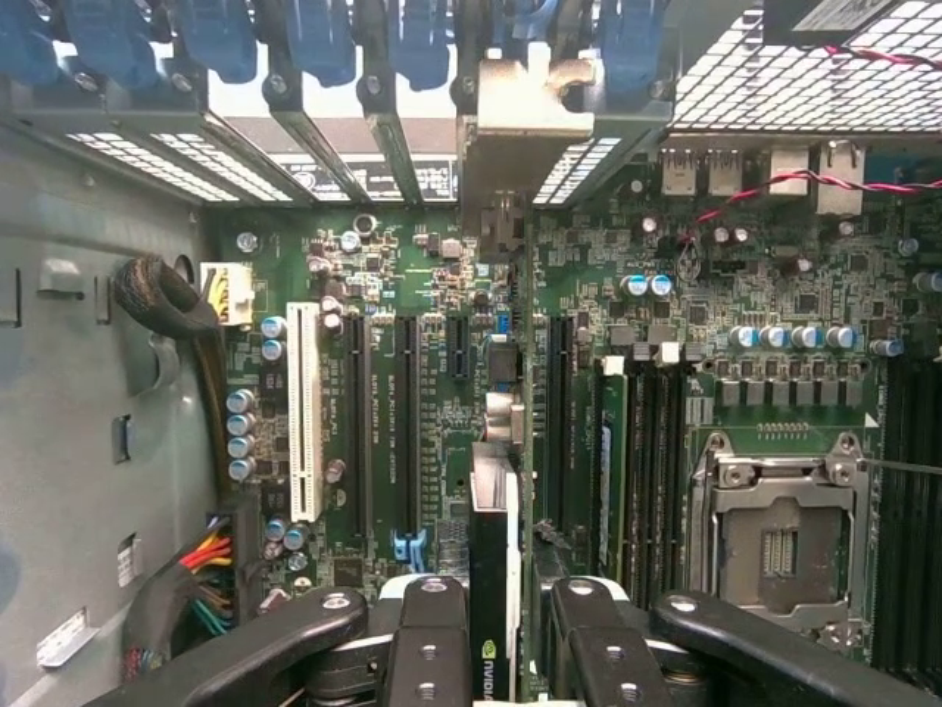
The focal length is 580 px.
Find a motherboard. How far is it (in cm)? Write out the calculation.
Pixel: (704, 360)
Endpoints: (229, 362), (885, 423)
Apparent size = √((885 - 229)² + (423 - 362)²) = 659 px
Physical size ≈ 27.5 cm
Depth = focal length · physical size / apparent size = 580 · 27.5 / 659 = 24.2 cm
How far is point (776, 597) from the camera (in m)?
0.244
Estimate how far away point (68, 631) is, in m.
0.154
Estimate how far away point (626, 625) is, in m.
0.094
